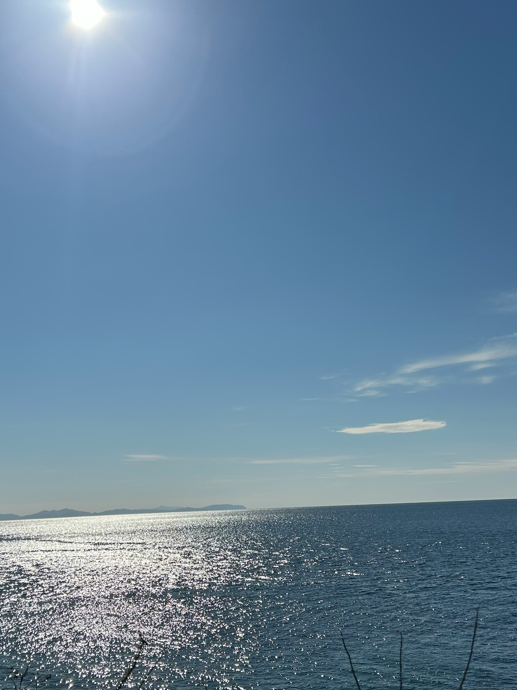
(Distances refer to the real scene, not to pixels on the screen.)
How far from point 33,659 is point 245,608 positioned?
21.0 meters

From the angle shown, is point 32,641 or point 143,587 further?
point 143,587

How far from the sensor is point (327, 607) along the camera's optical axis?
5184 centimetres

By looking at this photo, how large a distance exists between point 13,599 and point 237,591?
2382cm

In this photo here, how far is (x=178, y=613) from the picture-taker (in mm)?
52672

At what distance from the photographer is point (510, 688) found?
94.0 feet

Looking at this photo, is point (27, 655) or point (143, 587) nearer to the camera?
point (27, 655)

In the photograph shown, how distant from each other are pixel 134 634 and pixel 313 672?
59.3 feet

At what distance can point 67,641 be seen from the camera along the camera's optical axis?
4277cm

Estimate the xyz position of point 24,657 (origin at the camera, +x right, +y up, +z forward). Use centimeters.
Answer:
(-1465, -1982, 3785)

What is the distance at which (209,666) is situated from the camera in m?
33.8

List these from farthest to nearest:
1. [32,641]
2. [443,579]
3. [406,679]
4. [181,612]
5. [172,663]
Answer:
[443,579] → [181,612] → [32,641] → [172,663] → [406,679]

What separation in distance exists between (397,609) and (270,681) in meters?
22.2

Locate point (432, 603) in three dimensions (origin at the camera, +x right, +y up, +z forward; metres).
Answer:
(14.13, -21.47, 51.96)

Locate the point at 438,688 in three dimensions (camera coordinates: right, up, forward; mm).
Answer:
(8065, -15596, 28206)

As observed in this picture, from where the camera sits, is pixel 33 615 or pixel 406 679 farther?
pixel 33 615

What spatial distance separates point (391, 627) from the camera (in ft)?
139

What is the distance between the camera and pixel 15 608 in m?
58.6

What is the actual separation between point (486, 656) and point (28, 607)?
144 feet

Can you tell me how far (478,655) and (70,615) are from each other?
35.4 meters

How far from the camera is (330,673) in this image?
31295 mm

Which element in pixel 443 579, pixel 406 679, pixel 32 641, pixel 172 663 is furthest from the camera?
pixel 443 579

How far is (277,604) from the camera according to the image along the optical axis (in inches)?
2149
